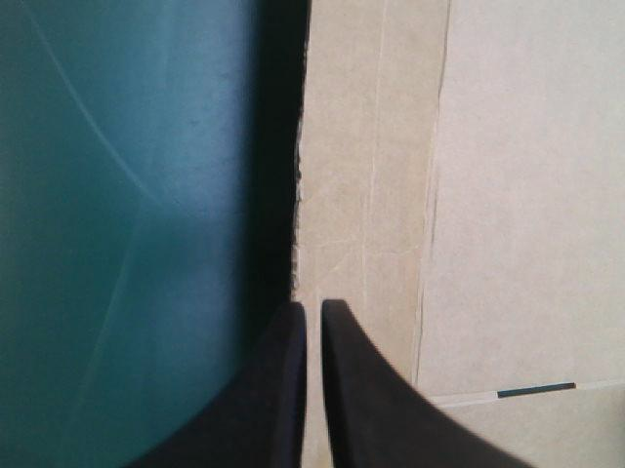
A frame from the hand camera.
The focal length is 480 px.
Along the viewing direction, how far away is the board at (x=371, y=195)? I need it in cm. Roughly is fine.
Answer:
23 cm
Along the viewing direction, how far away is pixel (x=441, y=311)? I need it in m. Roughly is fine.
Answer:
0.25 m
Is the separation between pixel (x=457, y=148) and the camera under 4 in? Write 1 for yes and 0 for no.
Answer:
0
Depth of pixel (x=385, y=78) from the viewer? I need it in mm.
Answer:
227 mm
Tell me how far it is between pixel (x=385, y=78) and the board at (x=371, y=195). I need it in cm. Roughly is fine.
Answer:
6 cm
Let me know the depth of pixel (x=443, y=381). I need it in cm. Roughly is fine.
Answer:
26 cm
